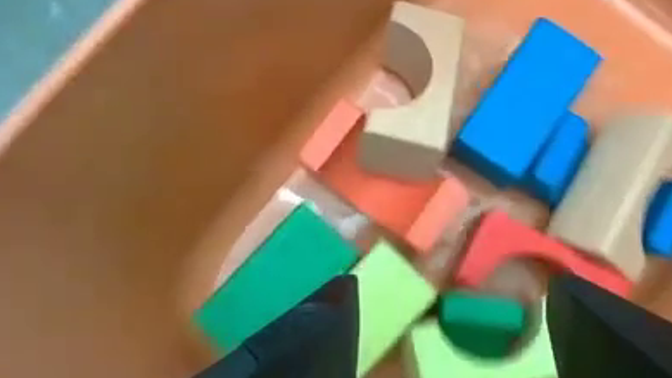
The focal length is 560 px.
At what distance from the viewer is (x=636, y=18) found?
0.241 m

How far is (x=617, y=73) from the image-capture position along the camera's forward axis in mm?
239

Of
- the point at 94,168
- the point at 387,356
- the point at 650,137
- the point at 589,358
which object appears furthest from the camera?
the point at 387,356

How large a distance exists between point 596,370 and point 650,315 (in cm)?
1.2

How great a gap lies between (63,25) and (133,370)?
161 mm

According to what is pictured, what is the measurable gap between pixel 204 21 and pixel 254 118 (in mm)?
64

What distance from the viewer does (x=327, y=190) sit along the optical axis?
0.237 m

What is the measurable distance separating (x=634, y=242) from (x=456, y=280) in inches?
2.67

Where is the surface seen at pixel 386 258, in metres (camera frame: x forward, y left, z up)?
(0.208, -0.019, -0.026)

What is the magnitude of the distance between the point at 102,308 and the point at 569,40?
0.194m

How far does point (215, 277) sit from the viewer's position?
9.43 inches

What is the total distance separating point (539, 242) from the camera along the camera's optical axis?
0.667 feet

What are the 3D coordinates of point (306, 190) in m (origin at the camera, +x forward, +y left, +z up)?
(0.240, 0.012, -0.001)

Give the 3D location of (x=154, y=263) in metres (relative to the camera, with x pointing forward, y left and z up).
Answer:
(0.222, 0.068, -0.029)

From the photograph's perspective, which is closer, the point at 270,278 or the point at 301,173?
the point at 270,278

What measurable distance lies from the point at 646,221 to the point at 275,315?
0.145m

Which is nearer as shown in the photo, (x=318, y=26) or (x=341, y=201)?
(x=318, y=26)

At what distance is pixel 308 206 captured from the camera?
21.8 cm

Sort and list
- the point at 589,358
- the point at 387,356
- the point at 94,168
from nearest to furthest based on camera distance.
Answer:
the point at 589,358 → the point at 94,168 → the point at 387,356

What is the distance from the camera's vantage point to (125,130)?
6.25 inches

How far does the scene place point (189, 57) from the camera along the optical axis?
15.9 cm

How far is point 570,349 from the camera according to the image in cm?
8.9

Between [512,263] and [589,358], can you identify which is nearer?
[589,358]
